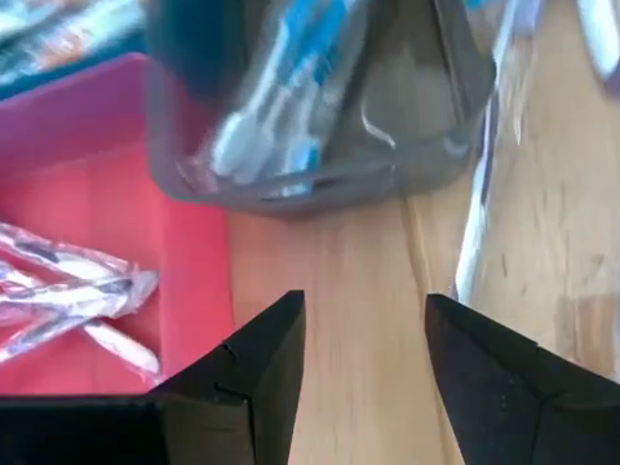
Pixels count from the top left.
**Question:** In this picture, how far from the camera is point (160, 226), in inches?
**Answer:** Approximately 10.5 inches.

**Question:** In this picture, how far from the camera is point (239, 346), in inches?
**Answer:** Approximately 2.9 inches.

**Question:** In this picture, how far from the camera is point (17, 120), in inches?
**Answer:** Approximately 10.1 inches.

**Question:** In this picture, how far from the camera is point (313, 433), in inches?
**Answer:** Approximately 8.3 inches.

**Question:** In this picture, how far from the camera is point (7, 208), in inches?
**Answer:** Approximately 12.6 inches.

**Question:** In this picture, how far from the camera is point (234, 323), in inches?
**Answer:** Approximately 9.4 inches.

